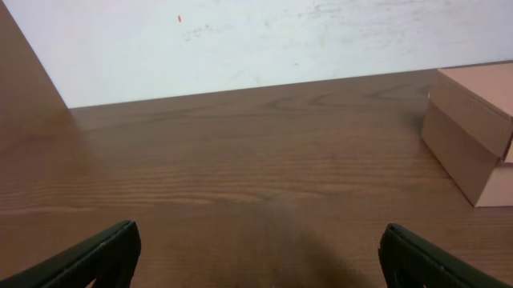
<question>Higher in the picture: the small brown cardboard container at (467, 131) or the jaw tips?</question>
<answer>the small brown cardboard container at (467, 131)</answer>
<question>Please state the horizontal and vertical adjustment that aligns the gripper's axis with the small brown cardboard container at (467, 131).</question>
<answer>8.5 inches to the right / 1.3 inches down</answer>
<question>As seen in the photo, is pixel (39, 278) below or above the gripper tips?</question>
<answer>below</answer>
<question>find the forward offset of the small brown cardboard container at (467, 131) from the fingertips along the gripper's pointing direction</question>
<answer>6.9 inches</answer>
